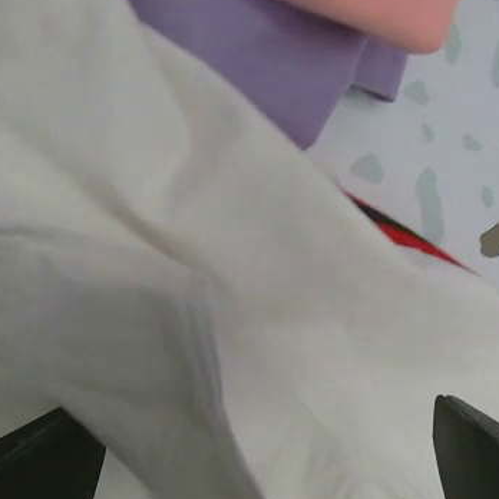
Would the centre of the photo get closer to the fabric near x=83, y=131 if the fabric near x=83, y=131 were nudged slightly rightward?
yes
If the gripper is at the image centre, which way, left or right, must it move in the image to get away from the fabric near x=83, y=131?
right
